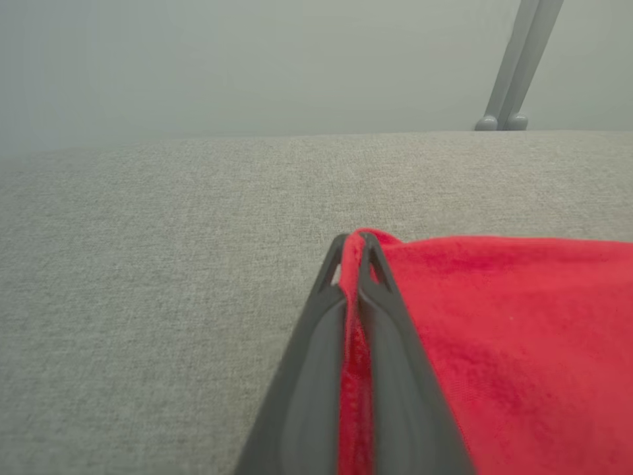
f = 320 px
Operator: Tell me the distance from the camera to the slanted pole at (516, 66). I need it in cm. Round it. Answer in JSON.
Robot: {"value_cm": 49}
Operator: distance camera point (159, 373)
I need it in cm. Round it. Answer in JSON.
Robot: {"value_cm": 13}
Operator: What's the z-distance of point (223, 190) from the camera (cm)? Round it. Answer in JSON.
Robot: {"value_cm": 21}
Operator: Of point (43, 382) and point (148, 86), which sits deeper in the scene? Answer in JSON.
Robot: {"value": "point (148, 86)"}
Operator: Determine the additional camera distance of point (126, 33) over point (246, 316). I need it in cm. Round it. Answer in JSON.
Robot: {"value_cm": 32}
Operator: If you measured straight from the slanted pole at (516, 66) to point (159, 373) with a ruler, what would you get (cm)? Round it. Answer in JSON.
Robot: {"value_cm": 63}
Operator: Estimate depth: point (31, 455). I need it in cm. Round it. Answer in JSON.
Robot: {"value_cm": 11}
